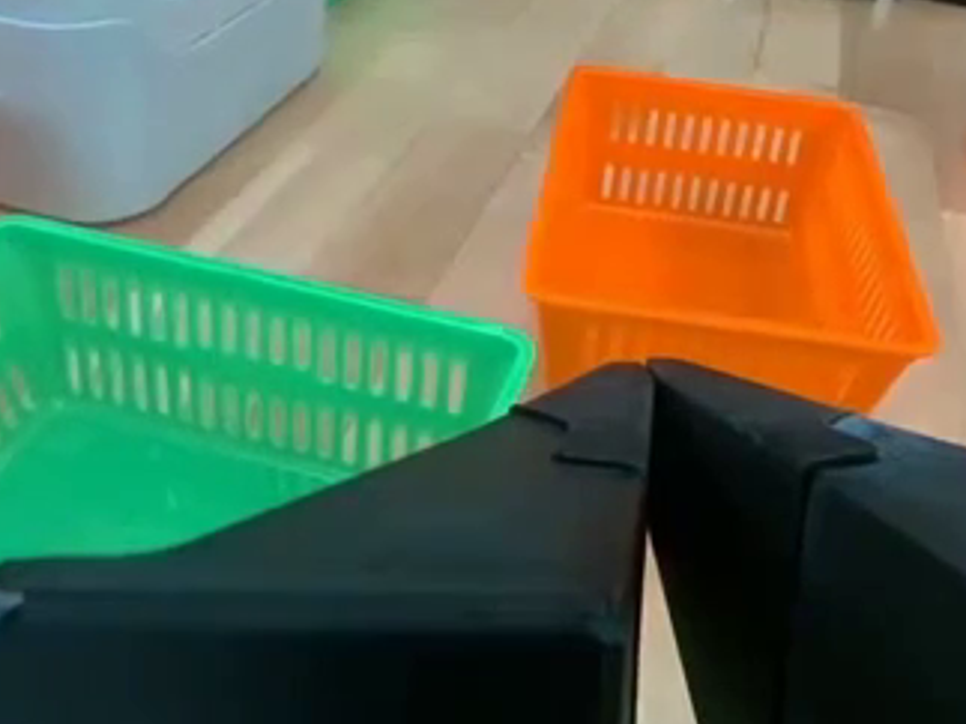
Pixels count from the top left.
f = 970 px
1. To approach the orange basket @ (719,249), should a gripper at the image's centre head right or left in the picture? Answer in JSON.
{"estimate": "right"}
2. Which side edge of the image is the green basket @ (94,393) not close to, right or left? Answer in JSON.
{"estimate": "right"}
